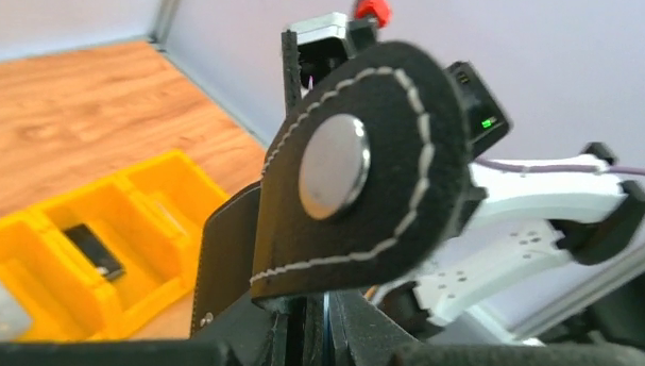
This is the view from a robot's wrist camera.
Q1. How far from the camera would you say the surface at 579,180 is?
A) 438 cm
B) 208 cm
C) 99 cm
D) 47 cm
A1. D

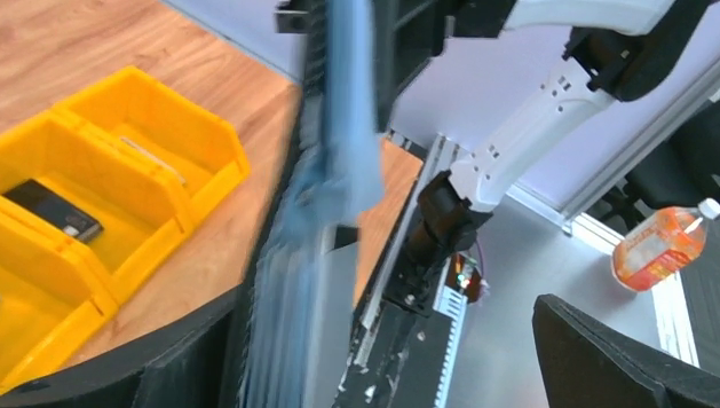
Q2. How far from the camera would you say the surface at 25,320 is?
A) 16 cm
B) 46 cm
C) 27 cm
A2. B

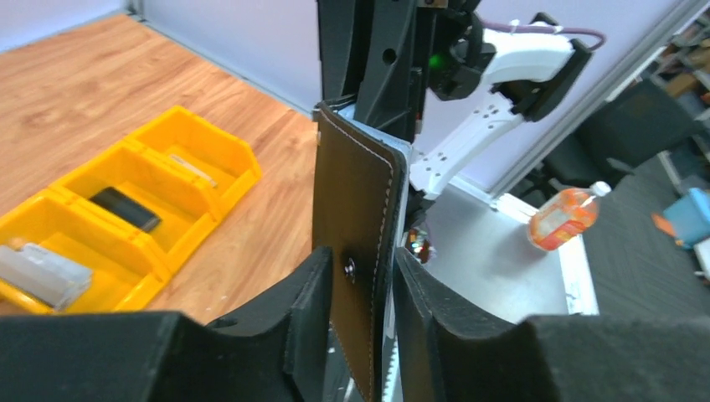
Q3. How far from the camera would you say the surface at 357,142 is?
A) 26 cm
B) 13 cm
A3. B

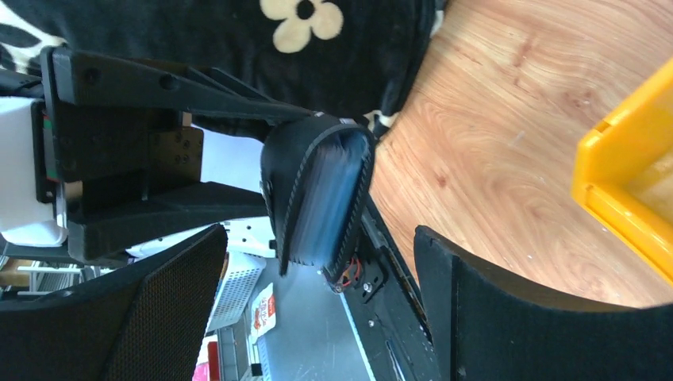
Q4. How far from the camera would you say the surface at 448,89 is?
A) 12 cm
B) 46 cm
C) 29 cm
D) 19 cm
A4. B

